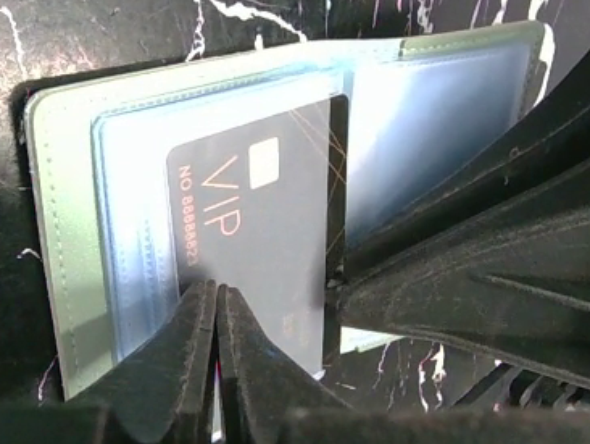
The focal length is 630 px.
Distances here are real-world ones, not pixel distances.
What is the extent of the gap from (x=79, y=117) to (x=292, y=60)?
0.058 metres

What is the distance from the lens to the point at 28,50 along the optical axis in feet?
0.365

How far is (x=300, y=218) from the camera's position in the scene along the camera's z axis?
0.165 m

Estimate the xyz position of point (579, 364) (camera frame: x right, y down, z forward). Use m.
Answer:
(0.075, 0.038, 0.176)

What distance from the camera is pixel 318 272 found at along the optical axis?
0.177 meters

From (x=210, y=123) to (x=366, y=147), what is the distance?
52mm

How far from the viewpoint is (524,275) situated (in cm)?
16.6

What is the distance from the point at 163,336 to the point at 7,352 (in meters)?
0.049

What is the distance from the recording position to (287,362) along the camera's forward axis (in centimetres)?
9.5

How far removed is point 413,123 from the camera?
18.4cm

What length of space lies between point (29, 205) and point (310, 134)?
69 mm

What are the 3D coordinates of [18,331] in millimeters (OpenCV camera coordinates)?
(-59, 24, 130)

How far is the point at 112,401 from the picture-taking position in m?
0.076

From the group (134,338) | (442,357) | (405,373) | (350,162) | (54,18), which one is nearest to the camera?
(54,18)

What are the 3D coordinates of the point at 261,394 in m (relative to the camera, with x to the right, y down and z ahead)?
(-0.004, 0.022, 0.081)

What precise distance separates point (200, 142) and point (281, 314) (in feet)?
0.188

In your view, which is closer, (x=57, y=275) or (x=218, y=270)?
(x=57, y=275)

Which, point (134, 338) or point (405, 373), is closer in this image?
point (134, 338)

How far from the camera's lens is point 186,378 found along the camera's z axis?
86 mm

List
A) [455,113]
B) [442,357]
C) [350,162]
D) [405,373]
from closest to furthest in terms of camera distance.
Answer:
[350,162] < [455,113] < [405,373] < [442,357]

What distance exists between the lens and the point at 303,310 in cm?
17.8

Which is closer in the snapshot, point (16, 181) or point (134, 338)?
point (16, 181)
